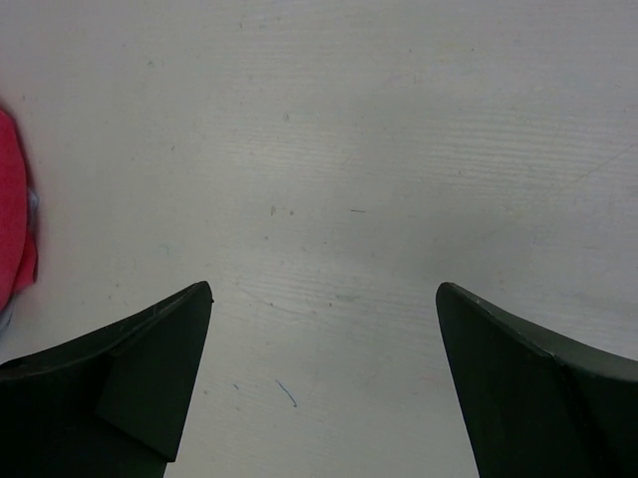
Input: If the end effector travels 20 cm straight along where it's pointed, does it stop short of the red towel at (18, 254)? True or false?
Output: false
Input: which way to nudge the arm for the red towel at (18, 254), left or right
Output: left
